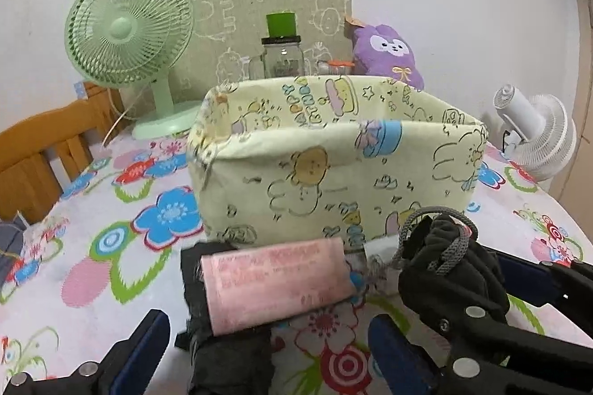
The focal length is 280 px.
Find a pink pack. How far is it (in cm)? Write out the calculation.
Pixel: (277, 285)
Edges: (270, 245), (285, 318)
Apparent span = √((285 − 270)² + (318 − 245)²) = 75 px
True span ≈ 4.0 cm
Distance from the camera = focal length × true span / apparent span = 280 × 4.0 / 75 = 14.9 cm
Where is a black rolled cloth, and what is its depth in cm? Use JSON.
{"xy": [226, 377], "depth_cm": 10.9}
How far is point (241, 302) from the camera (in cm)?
13.3
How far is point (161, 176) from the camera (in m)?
0.317
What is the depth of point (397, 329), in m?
0.092
